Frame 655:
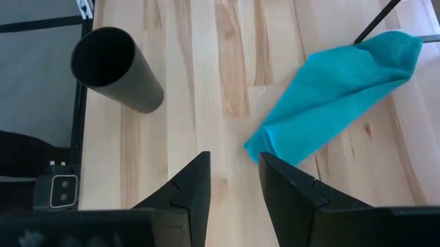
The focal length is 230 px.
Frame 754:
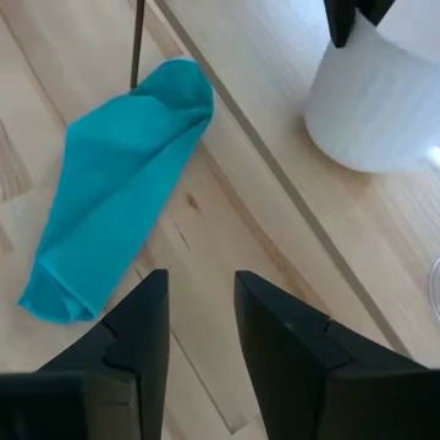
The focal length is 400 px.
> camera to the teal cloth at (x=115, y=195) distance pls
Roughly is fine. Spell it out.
Thirty-eight centimetres
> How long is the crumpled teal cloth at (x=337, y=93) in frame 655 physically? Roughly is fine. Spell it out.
Thirty centimetres
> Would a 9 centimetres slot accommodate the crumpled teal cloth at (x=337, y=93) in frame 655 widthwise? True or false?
False
